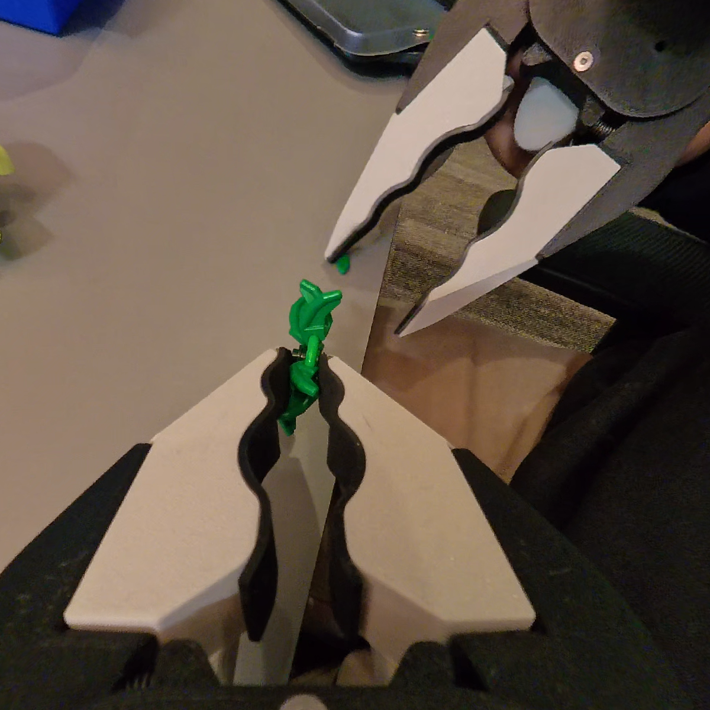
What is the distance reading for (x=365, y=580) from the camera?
6.7cm

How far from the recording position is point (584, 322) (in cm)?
131.6

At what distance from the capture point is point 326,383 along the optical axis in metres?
0.125

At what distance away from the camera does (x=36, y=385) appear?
159 mm

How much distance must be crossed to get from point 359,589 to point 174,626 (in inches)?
1.04

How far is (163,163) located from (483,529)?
229mm

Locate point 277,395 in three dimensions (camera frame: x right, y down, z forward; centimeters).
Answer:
(-2.0, 1.1, 11.7)

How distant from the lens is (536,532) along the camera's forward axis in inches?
3.05

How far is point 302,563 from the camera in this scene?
153 millimetres

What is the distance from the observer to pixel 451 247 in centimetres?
133.1

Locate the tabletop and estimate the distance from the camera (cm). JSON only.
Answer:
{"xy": [112, 324], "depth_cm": 18.0}

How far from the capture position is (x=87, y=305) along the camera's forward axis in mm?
182

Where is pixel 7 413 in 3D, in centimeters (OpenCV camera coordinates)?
(-11.8, 2.0, 15.0)
